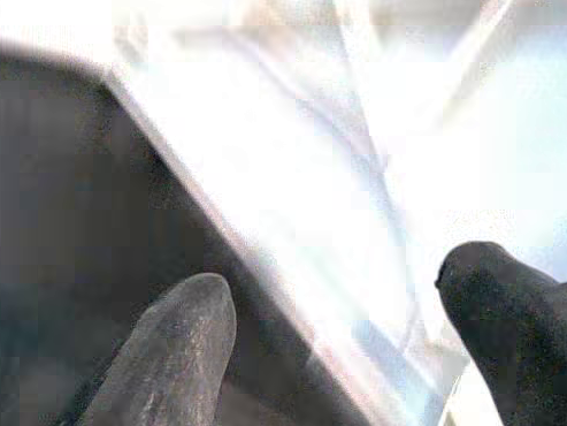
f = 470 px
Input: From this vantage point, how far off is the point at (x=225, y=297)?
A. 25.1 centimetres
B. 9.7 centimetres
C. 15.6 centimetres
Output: B
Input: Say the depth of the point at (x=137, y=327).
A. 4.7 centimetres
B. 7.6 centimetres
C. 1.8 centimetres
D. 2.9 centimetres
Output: B
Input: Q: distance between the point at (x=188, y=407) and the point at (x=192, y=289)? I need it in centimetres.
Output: 2.4 centimetres
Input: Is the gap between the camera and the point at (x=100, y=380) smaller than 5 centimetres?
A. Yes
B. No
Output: B
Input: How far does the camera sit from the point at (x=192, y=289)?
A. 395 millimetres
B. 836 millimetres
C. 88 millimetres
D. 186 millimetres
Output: C
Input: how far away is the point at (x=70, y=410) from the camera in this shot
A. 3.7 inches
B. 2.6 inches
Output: B
